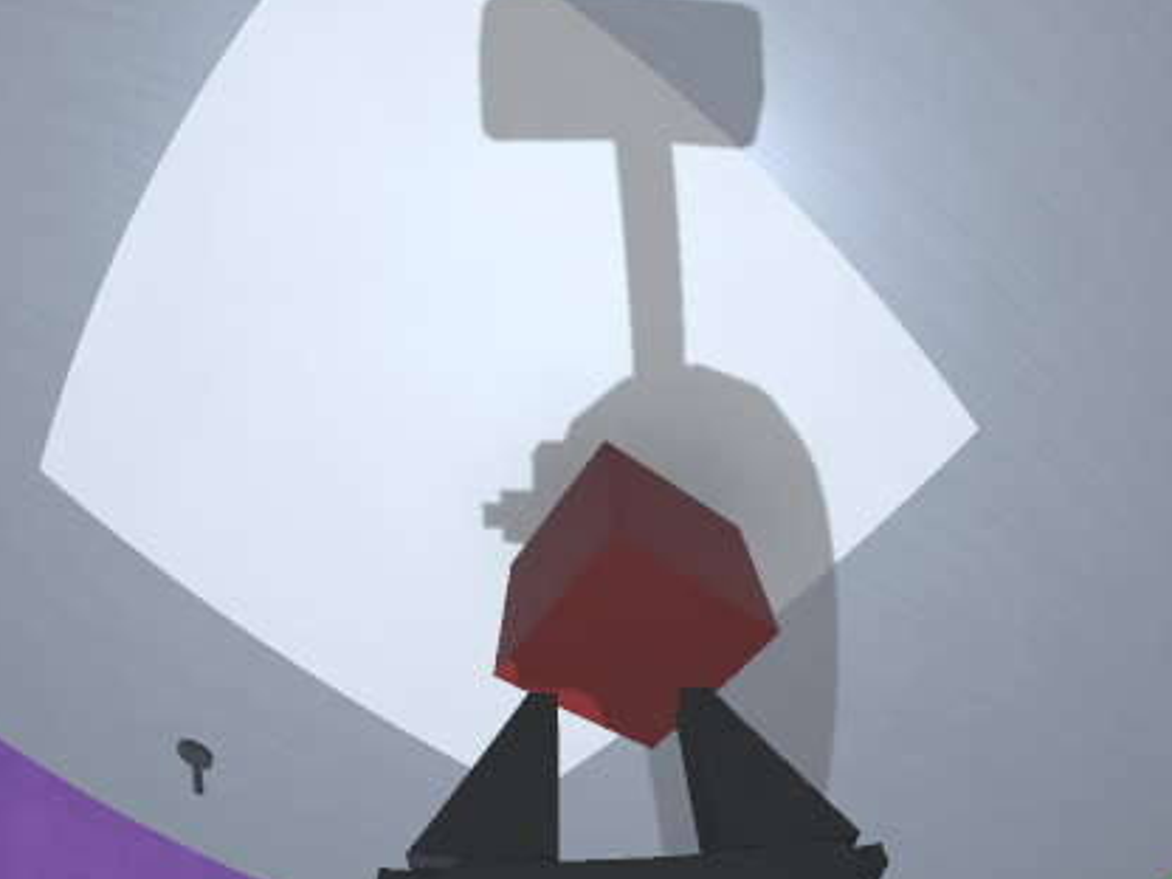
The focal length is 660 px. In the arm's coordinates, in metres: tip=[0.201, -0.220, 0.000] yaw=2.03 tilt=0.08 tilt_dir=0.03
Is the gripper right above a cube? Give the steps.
Cube: pixel (629, 601)
Going straight down, the gripper lands at: (615, 650)
Gap right in the image ~ 0.003 m
Gap up in the image ~ 0.017 m
Image right, in the arm's axes = (cos(yaw), sin(yaw)) = (cos(2.03), sin(2.03)) = (-0.443, 0.896)
Image up, in the arm's axes = (-sin(yaw), cos(yaw)) = (-0.896, -0.443)
Move = gap right * image right + gap up * image up = 0.003 * (-0.443, 0.896) + 0.017 * (-0.896, -0.443) = (-0.017, -0.005) m
Target = tip + move = (0.201, -0.220) + (-0.017, -0.005) = (0.184, -0.225) m
Length of the move = sqrt((-0.017)**2 + (-0.005)**2) = 0.018 m
Lined up (within 0.02 m)? 0.018 < 0.02, so yes
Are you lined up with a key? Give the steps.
Key: pixel (195, 759)
Going straight down, the gripper lands at: (615, 650)
Gap right in the image ~ -0.212 m
Gap up in the image ~ -0.140 m
Image right, in the arm's axes = (cos(yaw), sin(yaw)) = (cos(2.03), sin(2.03)) = (-0.443, 0.896)
Image up, in the arm's axes = (-sin(yaw), cos(yaw)) = (-0.896, -0.443)
Move = gap right * image right + gap up * image up = -0.212 * (-0.443, 0.896) + (-0.140) * (-0.896, -0.443) = (0.219, -0.128) m
Target = tip + move = (0.201, -0.220) + (0.219, -0.128) = (0.420, -0.348) m
Length of the move = sqrt(0.219**2 + (-0.128)**2) = 0.254 m
Lined up (within 0.02 m)? 0.254 >= 0.02, so no
